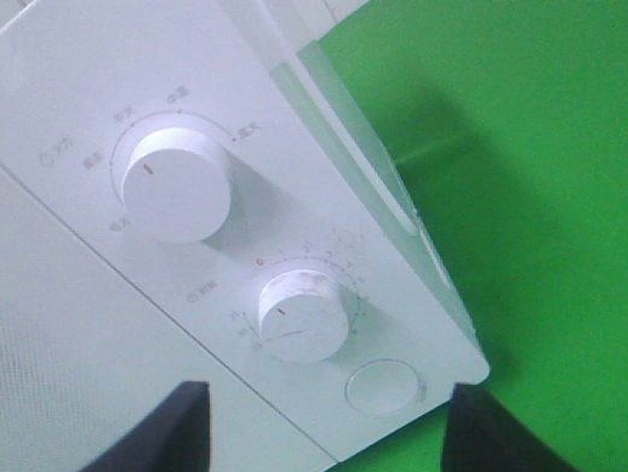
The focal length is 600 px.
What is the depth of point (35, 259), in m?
0.233
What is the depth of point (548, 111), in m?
0.445
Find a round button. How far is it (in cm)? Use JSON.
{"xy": [176, 185], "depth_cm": 20.6}
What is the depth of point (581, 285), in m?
0.317
